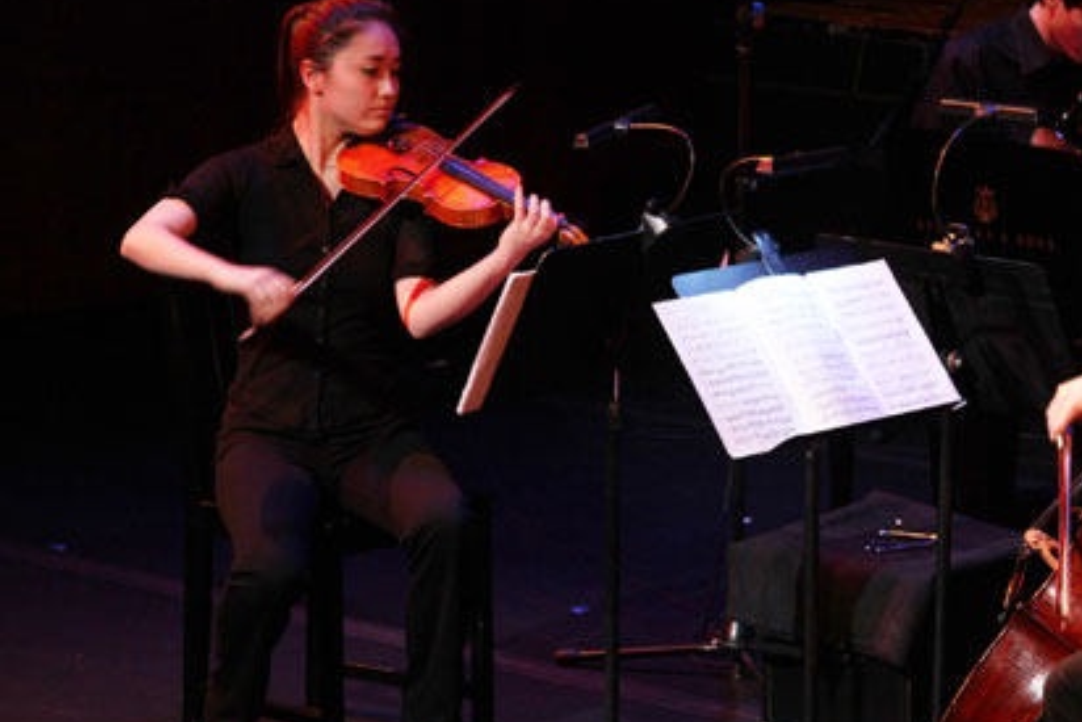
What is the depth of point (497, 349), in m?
8.203
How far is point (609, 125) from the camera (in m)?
8.699
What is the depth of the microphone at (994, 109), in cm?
1074.2
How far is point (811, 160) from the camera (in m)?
9.055
